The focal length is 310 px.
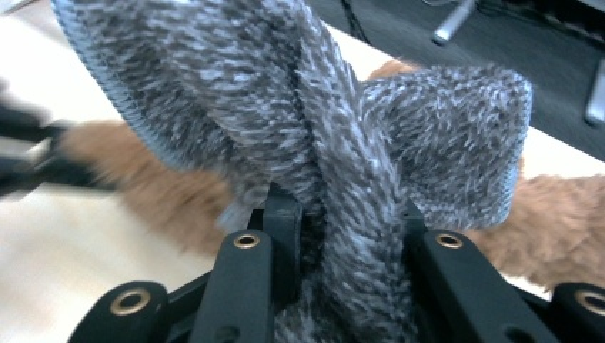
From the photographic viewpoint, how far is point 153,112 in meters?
0.087

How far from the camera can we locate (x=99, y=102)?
306 mm

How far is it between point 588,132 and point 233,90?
1.786 meters

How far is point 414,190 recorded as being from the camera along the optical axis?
10.1 centimetres

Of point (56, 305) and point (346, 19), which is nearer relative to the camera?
point (56, 305)

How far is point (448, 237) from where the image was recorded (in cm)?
7.1

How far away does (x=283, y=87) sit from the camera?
0.074m

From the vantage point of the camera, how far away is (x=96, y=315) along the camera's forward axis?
0.053 meters

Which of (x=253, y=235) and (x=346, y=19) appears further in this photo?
(x=346, y=19)

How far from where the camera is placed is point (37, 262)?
22.3cm

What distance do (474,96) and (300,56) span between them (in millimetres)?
55

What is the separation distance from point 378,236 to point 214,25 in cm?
5.9

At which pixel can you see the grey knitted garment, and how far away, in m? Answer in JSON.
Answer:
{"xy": [343, 143], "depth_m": 0.070}

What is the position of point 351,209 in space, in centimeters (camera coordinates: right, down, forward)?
(1.1, 0.9, 6.9)

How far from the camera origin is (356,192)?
6.9 cm

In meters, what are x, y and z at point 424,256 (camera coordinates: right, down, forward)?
(0.026, 0.018, 0.067)

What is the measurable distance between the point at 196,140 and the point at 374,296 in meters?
0.065

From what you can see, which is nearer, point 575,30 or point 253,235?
point 253,235
